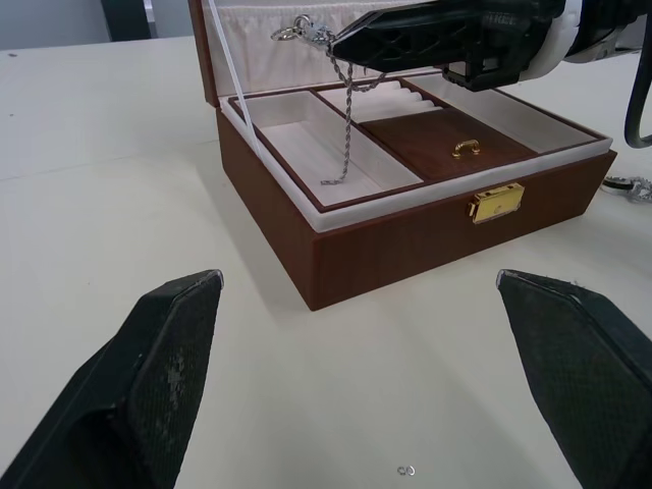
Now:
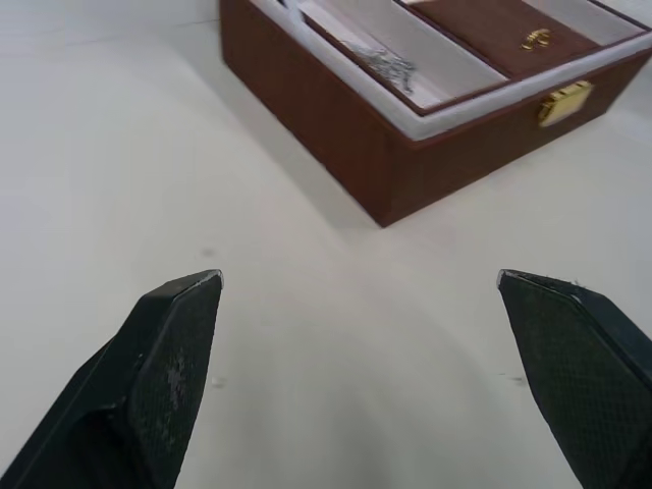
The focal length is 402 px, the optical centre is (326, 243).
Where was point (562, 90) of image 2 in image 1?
[490, 191]
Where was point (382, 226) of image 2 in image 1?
[313, 309]
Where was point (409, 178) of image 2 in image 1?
[322, 265]
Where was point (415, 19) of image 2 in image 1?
[361, 135]
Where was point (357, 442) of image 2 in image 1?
out of view
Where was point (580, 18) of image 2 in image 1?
[539, 130]
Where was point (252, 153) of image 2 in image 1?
[220, 243]
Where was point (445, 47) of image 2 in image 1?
[381, 157]
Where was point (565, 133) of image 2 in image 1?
[531, 232]
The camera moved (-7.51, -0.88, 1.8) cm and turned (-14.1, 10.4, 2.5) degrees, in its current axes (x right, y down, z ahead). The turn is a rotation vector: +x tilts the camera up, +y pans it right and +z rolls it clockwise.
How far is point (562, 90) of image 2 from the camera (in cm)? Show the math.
Match in image 1: (490, 191)
Lens distortion: small
Without the rotation = (490, 191) rotated by (14.1, -10.4, -2.5) degrees = (413, 85)
Parallax in x = 413 - 562 = -149 px
Pixels from centre = 413 - 326 = 87 px
Depth = (focal length * move right - pixels from centre * move ahead) / parallax = (402 * (-7.51) - 87 * 1.8) / (-149) = (-3019.02 - 156.6) / (-149) = -3175.62 / (-149) = 21.3 cm
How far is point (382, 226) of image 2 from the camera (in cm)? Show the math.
Match in image 1: (313, 309)
Lens distortion: small
Without the rotation = (313, 309) rotated by (14.1, -10.4, -2.5) degrees = (240, 212)
Parallax in x = 240 - 382 = -142 px
Pixels from centre = 240 - 326 = -86 px
Depth = (focal length * move right - pixels from centre * move ahead) / parallax = (402 * (-7.51) - (-86) * 1.8) / (-142) = (-3019.02 - (-154.8)) / (-142) = -2864.22 / (-142) = 20.2 cm
